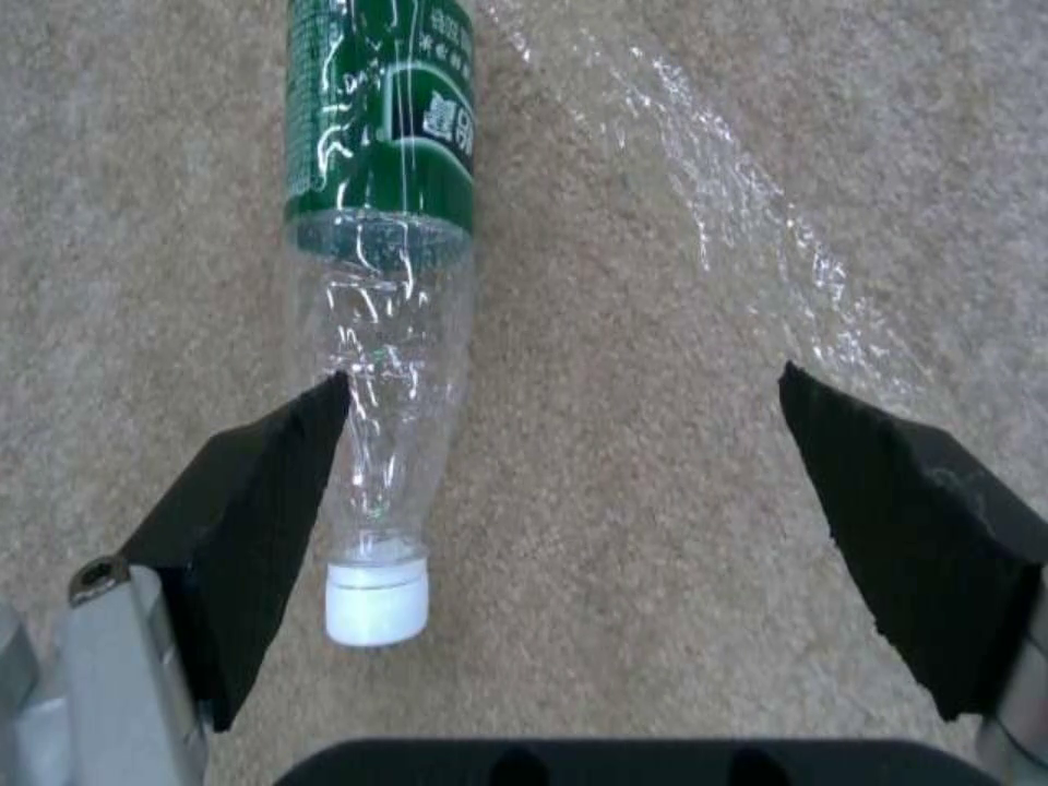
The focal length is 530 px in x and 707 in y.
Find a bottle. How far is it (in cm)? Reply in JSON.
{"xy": [381, 326], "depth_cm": 15.7}
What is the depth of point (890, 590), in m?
0.090
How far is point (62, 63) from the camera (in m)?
0.215
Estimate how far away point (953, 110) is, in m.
0.215
